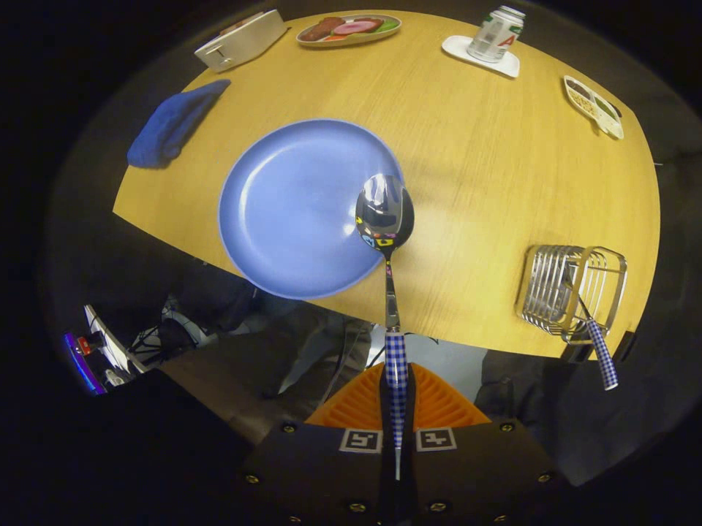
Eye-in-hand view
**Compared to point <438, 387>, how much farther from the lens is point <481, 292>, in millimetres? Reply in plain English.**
With point <438, 387> set to zero depth, point <481, 292> sits at 135 millimetres.

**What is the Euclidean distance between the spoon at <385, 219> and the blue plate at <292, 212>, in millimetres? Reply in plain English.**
Measured in 3D, the distance from the spoon at <385, 219> to the blue plate at <292, 212> is 130 millimetres.

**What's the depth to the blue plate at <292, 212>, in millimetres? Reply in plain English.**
The blue plate at <292, 212> has a depth from the camera of 254 millimetres.

